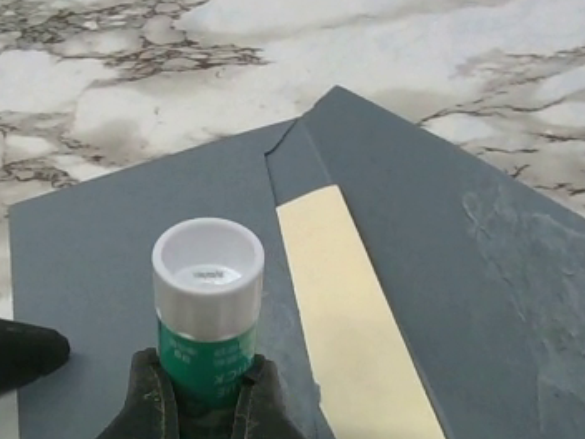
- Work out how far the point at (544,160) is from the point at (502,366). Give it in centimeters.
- It's about 7.9 cm.
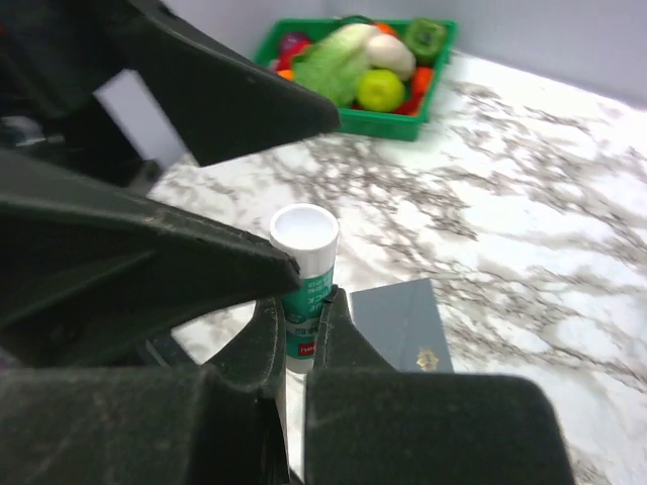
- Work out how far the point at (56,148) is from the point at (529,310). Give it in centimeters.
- It's about 50.0 cm.
